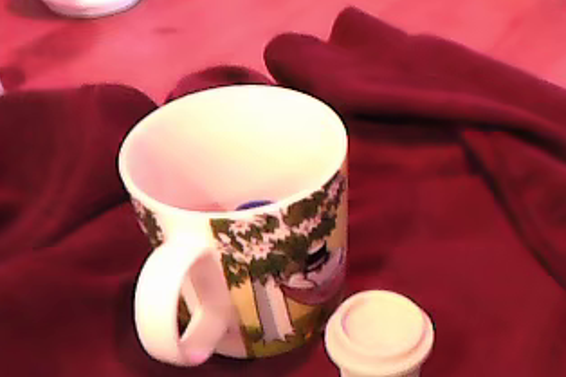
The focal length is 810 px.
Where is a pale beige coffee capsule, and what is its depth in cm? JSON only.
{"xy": [381, 336], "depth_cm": 27.4}
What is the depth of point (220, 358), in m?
0.320
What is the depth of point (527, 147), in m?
0.393
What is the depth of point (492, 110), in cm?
40.4
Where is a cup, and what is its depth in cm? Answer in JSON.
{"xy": [231, 172], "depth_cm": 34.2}
